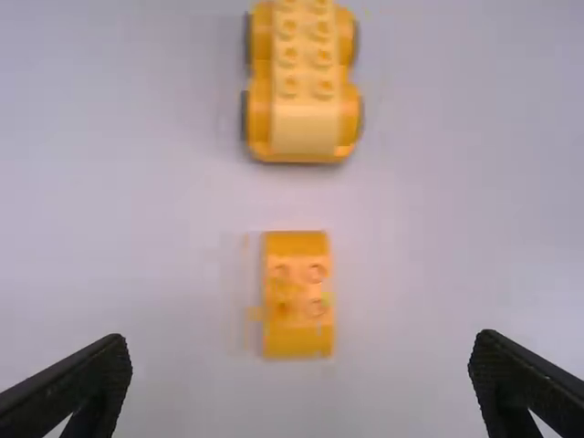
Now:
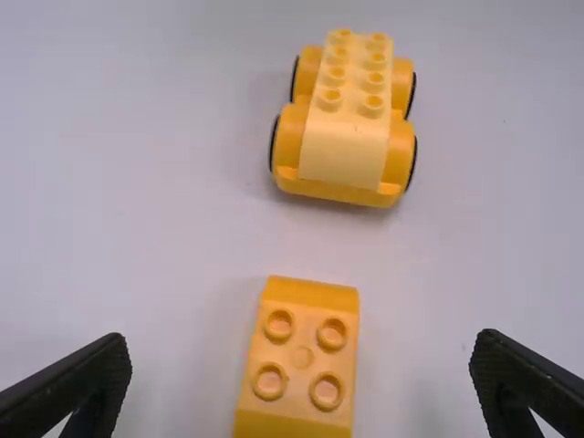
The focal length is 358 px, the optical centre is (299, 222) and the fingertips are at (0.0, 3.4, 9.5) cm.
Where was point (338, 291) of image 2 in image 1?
[313, 238]
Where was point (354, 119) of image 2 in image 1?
[311, 103]
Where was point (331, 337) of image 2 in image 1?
[315, 275]
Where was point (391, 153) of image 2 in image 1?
[342, 120]
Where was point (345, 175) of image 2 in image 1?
[308, 146]
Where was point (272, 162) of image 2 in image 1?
[246, 137]
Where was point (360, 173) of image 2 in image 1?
[319, 145]
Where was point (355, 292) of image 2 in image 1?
[326, 236]
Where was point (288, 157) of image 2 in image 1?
[260, 134]
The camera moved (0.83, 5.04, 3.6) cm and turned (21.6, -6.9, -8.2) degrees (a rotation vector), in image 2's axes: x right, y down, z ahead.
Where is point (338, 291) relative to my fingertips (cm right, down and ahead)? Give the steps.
In image 1: (313, 238)
Lens distortion: small
Without the rotation = (313, 238) rotated by (-21.6, 6.9, 8.2) degrees = (347, 389)
Disparity in y = 389 - 291 = 98 px
Pixels from centre = 389 - 222 = 167 px
Depth = (focal length * move down - pixels from centre * move ahead) / disparity = (358 * 5.04 - 167 * 3.6) / 98 = (1804.32 - 601.2) / 98 = 1203.12 / 98 = 12.3 cm
Right of the camera = (x - centre x) * depth / focal length = (338 - 299) * 12.3 / 358 = 1.3 cm
Down from the camera = (y - centre y) * depth / focal length = (291 - 222) * 12.3 / 358 = 2.4 cm
From the fingertips = (right, down, depth) - fingertips = (1.3, 2.4, 12.3) - (0.0, 3.4, 9.5) = (1.3, -1.0, 2.8) cm
Between the fingers? no
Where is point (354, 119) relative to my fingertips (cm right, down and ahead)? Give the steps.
In image 1: (311, 103)
Lens distortion: small
Without the rotation = (311, 103) rotated by (-21.6, 6.9, 8.2) degrees = (360, 247)
Disparity in y = 247 - 119 = 128 px
Pixels from centre = 247 - 222 = 25 px
Depth = (focal length * move down - pixels from centre * move ahead) / disparity = (358 * 5.04 - 25 * 3.6) / 128 = (1804.32 - 90) / 128 = 1714.32 / 128 = 13.4 cm
Right of the camera = (x - centre x) * depth / focal length = (354 - 299) * 13.4 / 358 = 2.1 cm
Down from the camera = (y - centre y) * depth / focal length = (119 - 222) * 13.4 / 358 = -3.9 cm
From the fingertips = (right, down, depth) - fingertips = (2.1, -3.9, 13.4) - (0.0, 3.4, 9.5) = (2.1, -7.3, 3.9) cm
Between the fingers? no
